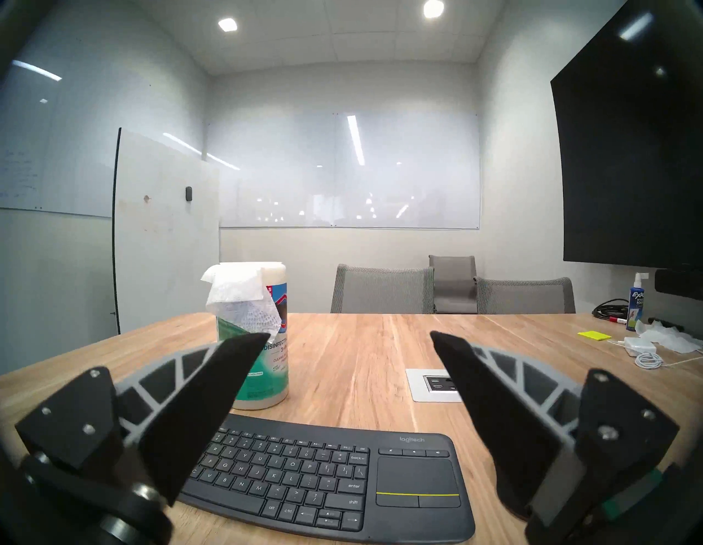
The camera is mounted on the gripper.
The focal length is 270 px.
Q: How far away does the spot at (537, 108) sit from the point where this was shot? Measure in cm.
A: 149.5 centimeters
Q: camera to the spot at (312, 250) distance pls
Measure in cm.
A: 280.4 centimeters
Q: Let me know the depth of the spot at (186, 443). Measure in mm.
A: 65 millimeters
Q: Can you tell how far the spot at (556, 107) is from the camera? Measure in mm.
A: 1137 millimeters
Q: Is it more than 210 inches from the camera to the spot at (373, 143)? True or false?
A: false
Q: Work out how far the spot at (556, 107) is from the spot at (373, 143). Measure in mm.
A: 1799 millimeters
